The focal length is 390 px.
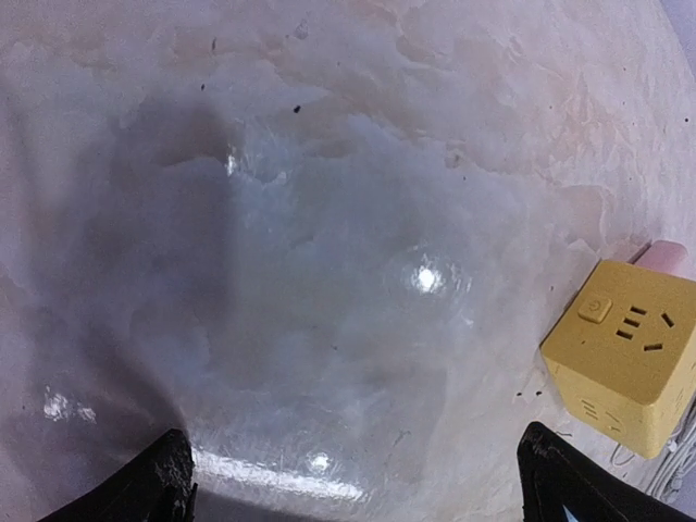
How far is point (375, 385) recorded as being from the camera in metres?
0.12

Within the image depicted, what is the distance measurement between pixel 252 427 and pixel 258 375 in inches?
0.71

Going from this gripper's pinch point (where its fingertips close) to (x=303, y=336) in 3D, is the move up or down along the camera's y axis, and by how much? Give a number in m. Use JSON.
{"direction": "up", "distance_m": 0.030}

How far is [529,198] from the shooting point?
129 millimetres

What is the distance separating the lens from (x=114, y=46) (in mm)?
71

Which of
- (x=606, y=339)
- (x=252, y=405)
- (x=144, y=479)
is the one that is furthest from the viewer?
(x=606, y=339)

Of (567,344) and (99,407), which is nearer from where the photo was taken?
(99,407)

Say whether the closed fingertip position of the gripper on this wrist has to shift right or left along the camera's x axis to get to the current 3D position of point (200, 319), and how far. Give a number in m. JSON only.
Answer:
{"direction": "left", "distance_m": 0.039}

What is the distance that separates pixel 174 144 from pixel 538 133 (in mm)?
122

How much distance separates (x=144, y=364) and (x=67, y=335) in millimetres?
22

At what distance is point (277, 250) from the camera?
9.8cm

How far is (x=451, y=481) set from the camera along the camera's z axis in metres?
0.15

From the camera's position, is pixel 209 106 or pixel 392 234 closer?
pixel 209 106

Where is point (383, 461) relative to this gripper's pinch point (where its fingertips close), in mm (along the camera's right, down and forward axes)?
(11, 23, 33)

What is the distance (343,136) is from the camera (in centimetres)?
9.9

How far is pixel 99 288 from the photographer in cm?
8.1

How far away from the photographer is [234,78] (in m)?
0.09

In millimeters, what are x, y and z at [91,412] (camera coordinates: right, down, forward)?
(-72, 42, 85)

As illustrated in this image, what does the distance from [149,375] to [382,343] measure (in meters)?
0.07

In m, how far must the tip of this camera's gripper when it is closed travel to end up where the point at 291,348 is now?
0.03

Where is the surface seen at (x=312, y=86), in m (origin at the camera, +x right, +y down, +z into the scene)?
(-0.009, -0.045, 0.092)

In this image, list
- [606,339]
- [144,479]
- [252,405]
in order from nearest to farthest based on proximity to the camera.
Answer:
1. [144,479]
2. [252,405]
3. [606,339]

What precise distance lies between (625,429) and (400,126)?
0.15 m

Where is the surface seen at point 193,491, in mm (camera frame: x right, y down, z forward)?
(-50, 73, 101)

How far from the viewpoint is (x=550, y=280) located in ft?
0.47

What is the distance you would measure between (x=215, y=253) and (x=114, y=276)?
0.088 ft

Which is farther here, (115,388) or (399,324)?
(399,324)
